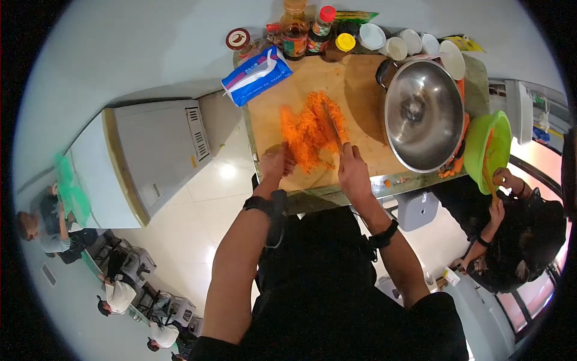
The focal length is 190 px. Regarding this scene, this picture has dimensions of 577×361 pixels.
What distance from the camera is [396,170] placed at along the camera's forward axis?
2.025 ft

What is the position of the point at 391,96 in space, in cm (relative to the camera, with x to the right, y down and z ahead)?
(31.0, -25.4, 49.2)

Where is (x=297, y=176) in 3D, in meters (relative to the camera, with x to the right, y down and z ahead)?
(0.009, 0.003, 0.639)

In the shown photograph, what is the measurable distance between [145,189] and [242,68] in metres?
0.71

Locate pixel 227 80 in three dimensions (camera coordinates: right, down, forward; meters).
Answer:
(-0.173, -0.245, 0.410)

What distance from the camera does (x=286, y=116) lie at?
1.680 ft

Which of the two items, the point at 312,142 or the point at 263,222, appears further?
the point at 312,142

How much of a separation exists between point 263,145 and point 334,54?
0.34 metres

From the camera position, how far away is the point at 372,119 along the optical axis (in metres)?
0.54

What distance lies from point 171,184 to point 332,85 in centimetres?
98.3

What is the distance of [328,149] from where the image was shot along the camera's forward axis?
56.1 centimetres

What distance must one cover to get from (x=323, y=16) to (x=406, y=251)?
550 mm

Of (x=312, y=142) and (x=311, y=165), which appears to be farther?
(x=311, y=165)

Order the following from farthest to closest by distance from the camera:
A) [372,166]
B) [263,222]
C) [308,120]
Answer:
[372,166] → [308,120] → [263,222]

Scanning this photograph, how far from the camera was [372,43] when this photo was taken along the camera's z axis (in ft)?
1.25

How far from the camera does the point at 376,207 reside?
411mm

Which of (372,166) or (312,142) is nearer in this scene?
(312,142)

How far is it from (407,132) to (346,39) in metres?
0.41

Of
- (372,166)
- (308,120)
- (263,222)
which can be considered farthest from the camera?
(372,166)

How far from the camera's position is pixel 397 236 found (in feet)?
1.23

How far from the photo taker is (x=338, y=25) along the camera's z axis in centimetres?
35.0

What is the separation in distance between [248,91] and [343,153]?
29.0cm

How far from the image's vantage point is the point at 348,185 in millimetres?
437
